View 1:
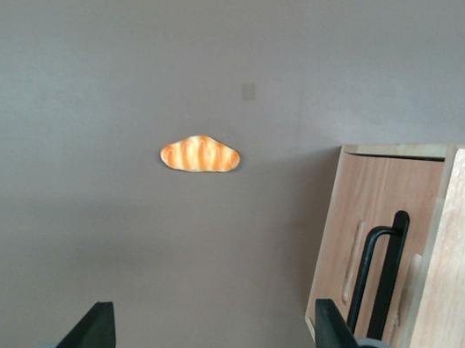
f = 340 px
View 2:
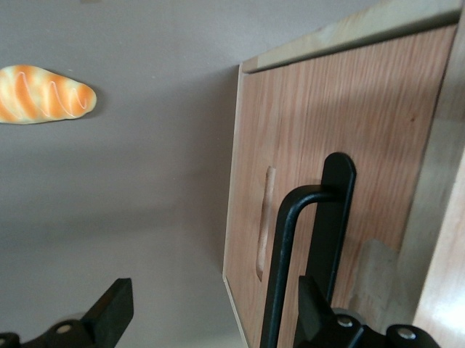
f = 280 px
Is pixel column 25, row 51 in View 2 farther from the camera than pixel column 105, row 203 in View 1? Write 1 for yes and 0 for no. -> 0
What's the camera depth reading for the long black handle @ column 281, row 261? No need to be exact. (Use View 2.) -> 18 centimeters
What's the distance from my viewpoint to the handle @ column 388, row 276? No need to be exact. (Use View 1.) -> 37 centimeters
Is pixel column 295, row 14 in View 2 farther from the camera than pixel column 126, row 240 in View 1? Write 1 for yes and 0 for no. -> 0
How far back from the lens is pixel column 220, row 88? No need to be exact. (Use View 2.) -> 39 centimeters
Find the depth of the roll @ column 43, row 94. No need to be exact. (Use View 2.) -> 31 centimeters
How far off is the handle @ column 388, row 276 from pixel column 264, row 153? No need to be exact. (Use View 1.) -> 31 centimeters
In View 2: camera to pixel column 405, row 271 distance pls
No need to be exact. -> 12 centimeters
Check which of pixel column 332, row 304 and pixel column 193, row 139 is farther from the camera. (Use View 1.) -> Pixel column 193, row 139
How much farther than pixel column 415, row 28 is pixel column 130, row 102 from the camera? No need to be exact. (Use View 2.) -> 25 centimeters
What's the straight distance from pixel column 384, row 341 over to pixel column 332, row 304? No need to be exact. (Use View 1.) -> 28 centimeters
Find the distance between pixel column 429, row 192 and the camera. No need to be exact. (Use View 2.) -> 11 centimeters
